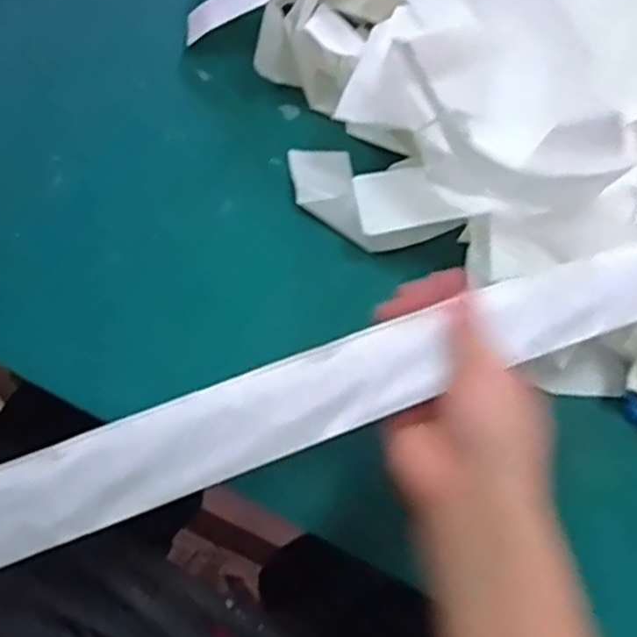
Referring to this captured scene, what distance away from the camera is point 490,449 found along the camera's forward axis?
14.00 inches

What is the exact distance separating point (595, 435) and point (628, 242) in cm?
12.8

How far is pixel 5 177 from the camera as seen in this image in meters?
0.473

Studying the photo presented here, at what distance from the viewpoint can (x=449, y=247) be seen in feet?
1.735

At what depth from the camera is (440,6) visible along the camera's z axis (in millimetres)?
500

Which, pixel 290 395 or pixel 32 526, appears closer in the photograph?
pixel 32 526

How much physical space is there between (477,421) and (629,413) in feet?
0.638

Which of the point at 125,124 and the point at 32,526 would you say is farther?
the point at 125,124

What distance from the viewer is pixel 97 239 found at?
0.485 metres

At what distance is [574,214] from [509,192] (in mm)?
42

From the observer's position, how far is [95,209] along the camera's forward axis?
488 millimetres

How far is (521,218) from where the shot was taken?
0.480m

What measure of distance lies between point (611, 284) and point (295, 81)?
0.860 feet

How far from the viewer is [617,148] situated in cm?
43.7

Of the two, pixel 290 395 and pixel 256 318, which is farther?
pixel 256 318

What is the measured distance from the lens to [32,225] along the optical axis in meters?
0.473

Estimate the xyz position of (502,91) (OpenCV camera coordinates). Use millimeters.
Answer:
(120, -154, 489)

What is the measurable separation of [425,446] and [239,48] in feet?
1.098

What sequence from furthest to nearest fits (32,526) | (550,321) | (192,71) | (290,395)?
(192,71)
(550,321)
(290,395)
(32,526)

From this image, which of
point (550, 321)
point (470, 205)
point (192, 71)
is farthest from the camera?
point (192, 71)

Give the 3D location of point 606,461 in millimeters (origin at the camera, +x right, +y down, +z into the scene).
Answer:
(180, 88, 514)

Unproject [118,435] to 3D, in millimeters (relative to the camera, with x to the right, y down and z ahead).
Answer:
(-100, 57, 342)

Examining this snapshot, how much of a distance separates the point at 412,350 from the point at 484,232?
0.438 ft
